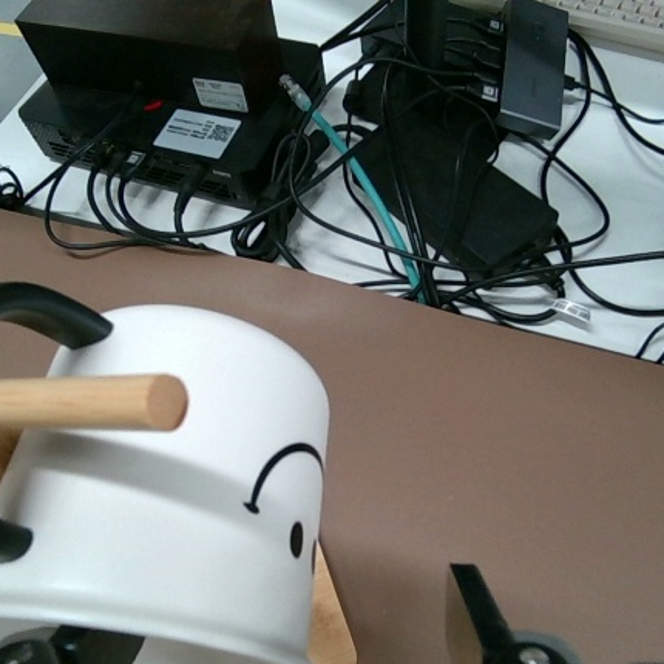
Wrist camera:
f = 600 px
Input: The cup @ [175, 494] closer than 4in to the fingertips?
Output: yes
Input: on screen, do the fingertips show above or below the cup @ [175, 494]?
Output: below
